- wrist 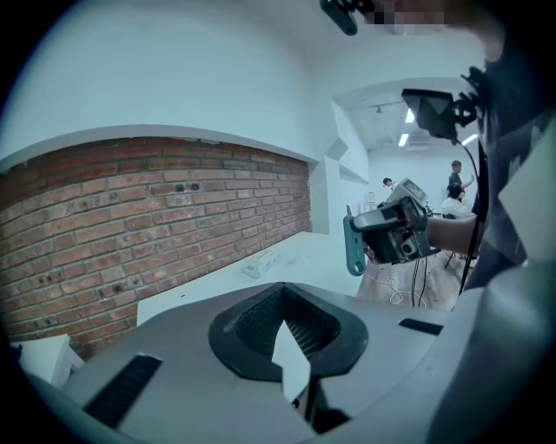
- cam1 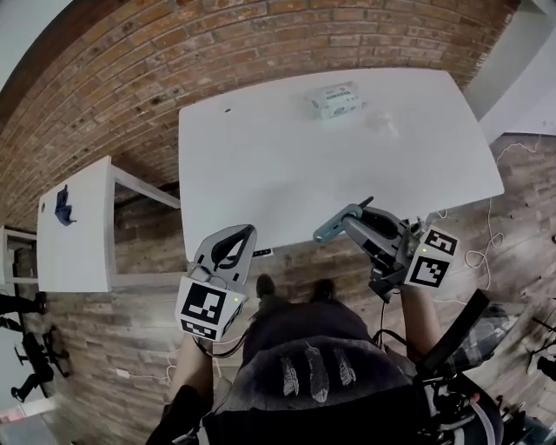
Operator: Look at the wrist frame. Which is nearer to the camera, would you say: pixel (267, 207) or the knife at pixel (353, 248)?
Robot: the knife at pixel (353, 248)
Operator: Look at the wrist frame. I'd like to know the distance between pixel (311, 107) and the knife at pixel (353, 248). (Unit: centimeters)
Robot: 144.5 centimetres
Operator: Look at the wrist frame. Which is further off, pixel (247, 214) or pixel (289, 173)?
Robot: pixel (289, 173)
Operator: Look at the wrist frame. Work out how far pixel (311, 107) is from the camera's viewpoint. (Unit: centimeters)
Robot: 103.6 centimetres
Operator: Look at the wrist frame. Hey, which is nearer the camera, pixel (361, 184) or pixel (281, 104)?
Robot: pixel (281, 104)
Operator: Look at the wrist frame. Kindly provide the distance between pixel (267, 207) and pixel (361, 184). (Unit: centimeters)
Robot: 406.0 centimetres
